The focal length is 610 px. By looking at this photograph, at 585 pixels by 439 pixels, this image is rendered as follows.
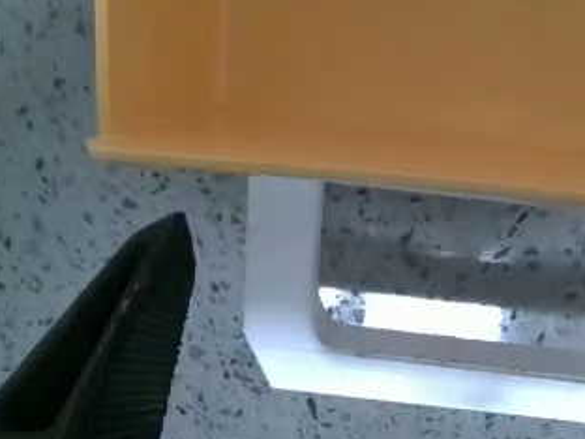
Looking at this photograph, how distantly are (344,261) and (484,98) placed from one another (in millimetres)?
60

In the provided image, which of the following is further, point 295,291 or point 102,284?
point 295,291

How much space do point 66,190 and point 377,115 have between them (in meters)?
0.090

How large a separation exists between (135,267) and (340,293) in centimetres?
8.2

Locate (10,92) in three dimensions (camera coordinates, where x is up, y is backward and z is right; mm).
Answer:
(33, -171, -73)

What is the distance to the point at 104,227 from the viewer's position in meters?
0.177

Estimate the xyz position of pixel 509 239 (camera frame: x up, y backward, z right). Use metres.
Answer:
(-0.005, -0.161, 0.060)

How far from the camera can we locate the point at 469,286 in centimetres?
16.6

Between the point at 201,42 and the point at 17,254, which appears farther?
the point at 17,254

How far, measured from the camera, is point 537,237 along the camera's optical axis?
6.28 inches

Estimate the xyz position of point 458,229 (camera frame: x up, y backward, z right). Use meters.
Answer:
(-0.003, -0.162, 0.046)

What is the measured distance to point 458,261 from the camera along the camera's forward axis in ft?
0.540

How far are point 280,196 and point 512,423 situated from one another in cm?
10.2

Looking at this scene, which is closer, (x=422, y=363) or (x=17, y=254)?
(x=422, y=363)

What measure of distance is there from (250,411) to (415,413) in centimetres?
5.1

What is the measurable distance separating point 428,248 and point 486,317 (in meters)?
0.027

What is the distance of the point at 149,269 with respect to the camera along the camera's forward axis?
3.90 inches

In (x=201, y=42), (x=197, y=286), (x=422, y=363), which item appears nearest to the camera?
(x=201, y=42)

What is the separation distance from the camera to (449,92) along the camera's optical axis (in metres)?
0.136

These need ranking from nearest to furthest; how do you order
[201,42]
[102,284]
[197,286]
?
1. [102,284]
2. [201,42]
3. [197,286]

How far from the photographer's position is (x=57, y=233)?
0.590 ft

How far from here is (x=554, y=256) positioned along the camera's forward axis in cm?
16.0

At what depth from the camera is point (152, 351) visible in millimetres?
98
